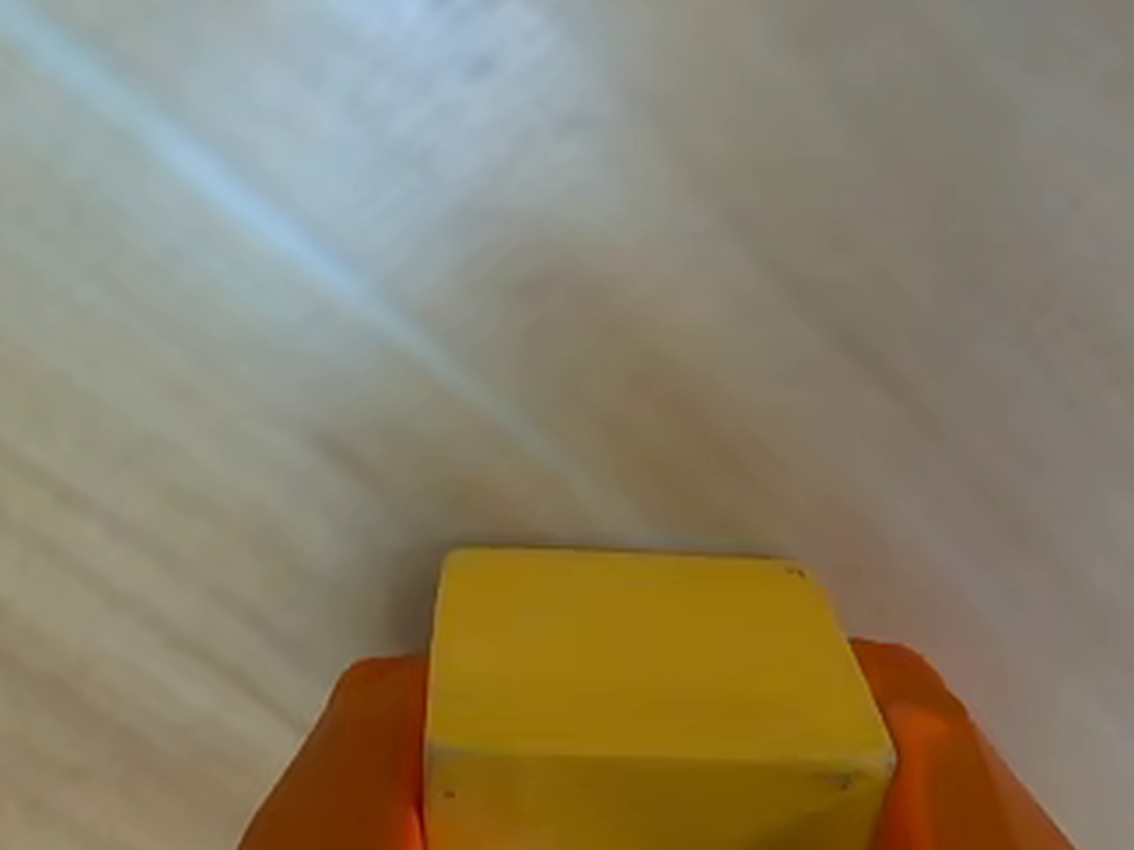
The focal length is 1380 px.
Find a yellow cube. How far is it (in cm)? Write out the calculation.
Location: (656, 729)
Edge pixels: (429, 785), (880, 802)
Apparent size = sqrt((880 - 429)^2 + (802 - 785)^2) = 451 px
Actual size: about 3.8 cm
Distance = focal length * actual size / apparent size = 1380 * 3.8 / 451 = 11.6 cm
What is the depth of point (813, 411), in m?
0.138
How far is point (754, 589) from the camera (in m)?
0.138
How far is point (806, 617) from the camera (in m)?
0.133
